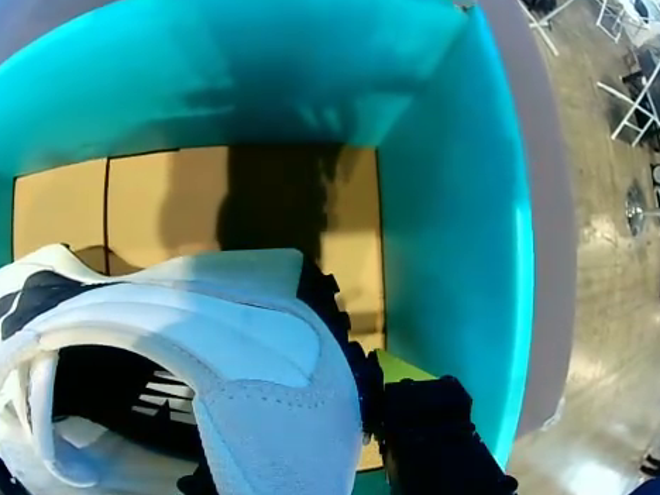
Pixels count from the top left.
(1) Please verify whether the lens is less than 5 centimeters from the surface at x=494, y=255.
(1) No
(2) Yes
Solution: (1)
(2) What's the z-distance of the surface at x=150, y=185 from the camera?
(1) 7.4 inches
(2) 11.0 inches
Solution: (1)
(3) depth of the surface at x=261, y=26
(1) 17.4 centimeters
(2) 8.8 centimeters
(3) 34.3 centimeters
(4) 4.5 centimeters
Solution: (2)
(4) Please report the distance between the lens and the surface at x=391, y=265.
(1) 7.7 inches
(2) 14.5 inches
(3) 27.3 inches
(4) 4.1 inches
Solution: (1)
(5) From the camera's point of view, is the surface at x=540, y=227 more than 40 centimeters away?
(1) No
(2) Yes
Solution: (1)
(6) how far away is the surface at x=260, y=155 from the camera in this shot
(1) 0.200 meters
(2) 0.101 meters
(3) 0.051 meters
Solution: (1)
